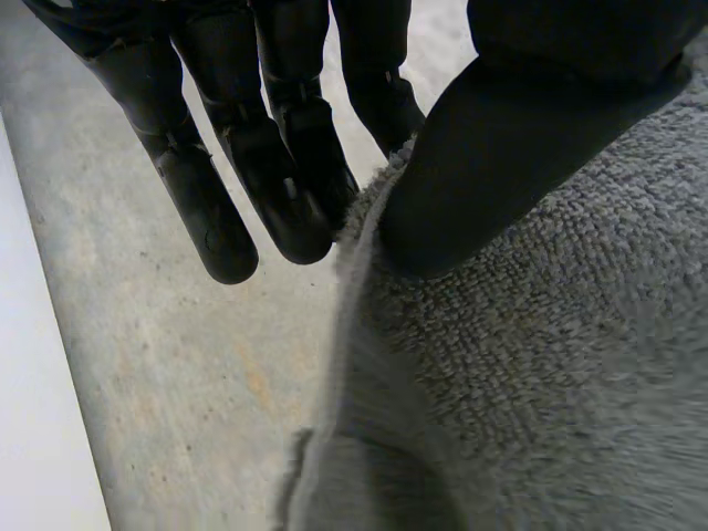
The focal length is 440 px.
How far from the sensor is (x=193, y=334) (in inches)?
23.14

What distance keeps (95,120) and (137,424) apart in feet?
1.778

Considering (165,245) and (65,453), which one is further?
(165,245)

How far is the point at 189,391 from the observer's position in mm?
558

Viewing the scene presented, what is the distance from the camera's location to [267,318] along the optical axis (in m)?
0.586

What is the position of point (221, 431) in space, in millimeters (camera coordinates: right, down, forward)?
(-165, 202, 535)

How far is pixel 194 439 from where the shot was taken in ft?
1.754

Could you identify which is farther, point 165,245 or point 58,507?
point 165,245

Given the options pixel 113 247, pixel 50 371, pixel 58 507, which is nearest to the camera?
pixel 58 507

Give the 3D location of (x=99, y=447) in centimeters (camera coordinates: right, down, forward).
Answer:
(-32.2, 22.5, 54.2)

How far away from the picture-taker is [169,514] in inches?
19.93

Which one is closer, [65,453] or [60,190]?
[65,453]

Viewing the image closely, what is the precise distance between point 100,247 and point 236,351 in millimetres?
285

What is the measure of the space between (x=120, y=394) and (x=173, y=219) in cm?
26.2

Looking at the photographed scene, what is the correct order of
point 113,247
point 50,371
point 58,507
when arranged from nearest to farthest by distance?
point 58,507
point 50,371
point 113,247

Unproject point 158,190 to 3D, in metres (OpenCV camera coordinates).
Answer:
(-0.313, -0.125, 0.690)

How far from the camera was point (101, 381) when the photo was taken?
575 mm

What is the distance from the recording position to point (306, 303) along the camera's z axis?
1.937 ft

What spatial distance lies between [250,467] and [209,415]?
8.3 cm

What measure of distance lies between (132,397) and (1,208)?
362mm

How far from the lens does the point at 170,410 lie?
1.806ft

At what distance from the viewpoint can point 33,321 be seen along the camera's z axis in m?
0.570

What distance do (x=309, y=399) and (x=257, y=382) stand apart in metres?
0.072
